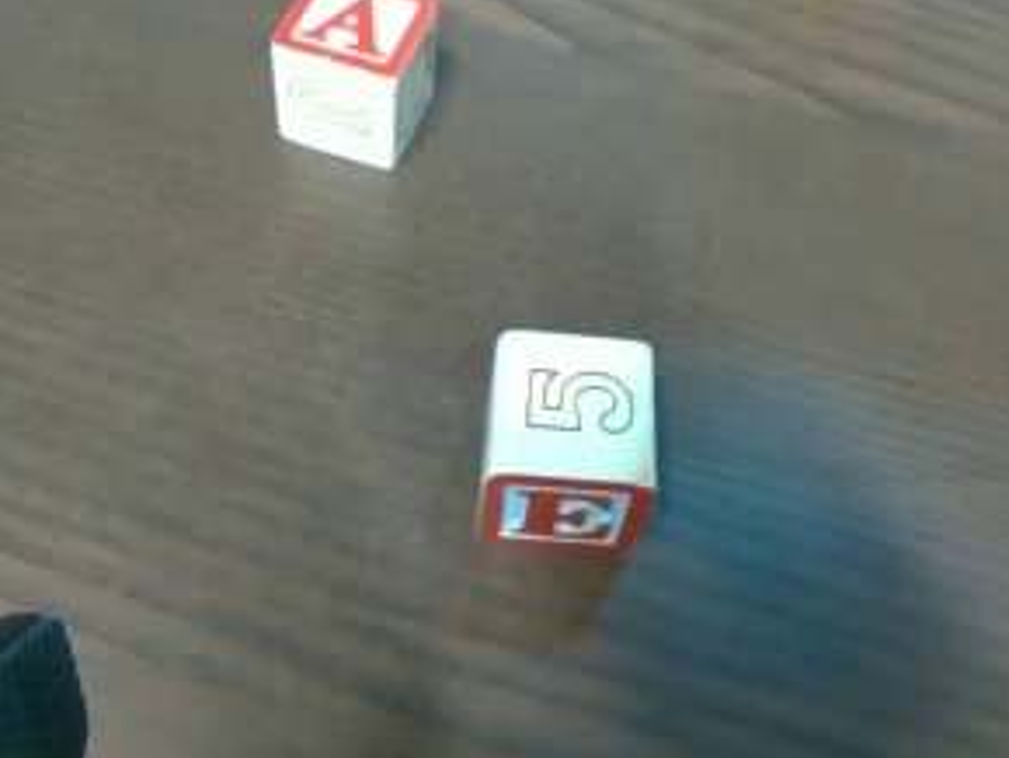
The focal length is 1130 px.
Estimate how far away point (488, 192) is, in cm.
27.2
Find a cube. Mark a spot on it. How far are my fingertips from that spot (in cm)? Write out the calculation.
Where the fingertips would meet: pixel (578, 680), depth ≈ 9.5 cm
Cube: pixel (356, 67), depth ≈ 24.8 cm
Ahead = object depth - fingertip depth = 24.8 - 9.5 = 15.3 cm
Right of the fingertips ≈ -5.0 cm
Down from the fingertips ≈ -8.0 cm
Straight-line distance = √(ahead² + right² + down²) = √(15.3² + (-5.0)² + (-8.0)²) = 18.0 cm
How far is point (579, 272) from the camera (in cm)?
26.2
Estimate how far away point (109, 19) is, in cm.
28.8
